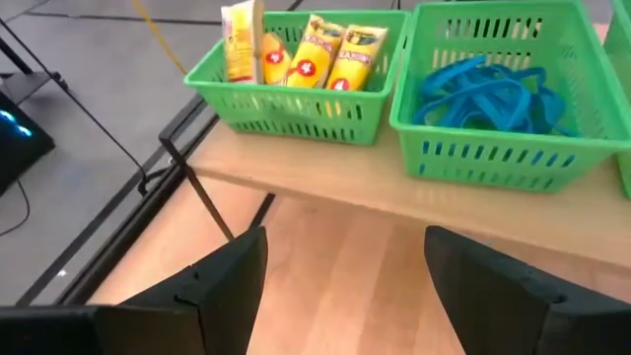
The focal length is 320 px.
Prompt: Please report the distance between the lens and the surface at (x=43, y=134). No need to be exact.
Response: 200 centimetres

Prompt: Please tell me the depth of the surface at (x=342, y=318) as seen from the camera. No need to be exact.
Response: 31 centimetres

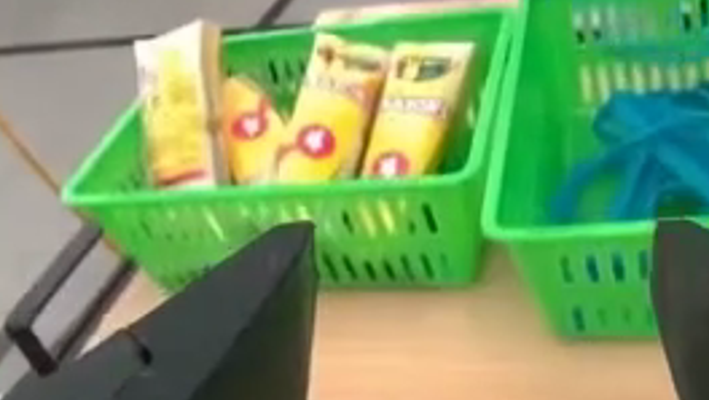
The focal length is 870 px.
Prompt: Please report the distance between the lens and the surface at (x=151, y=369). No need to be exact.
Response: 7 centimetres

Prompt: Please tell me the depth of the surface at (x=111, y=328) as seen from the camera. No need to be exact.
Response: 34 centimetres

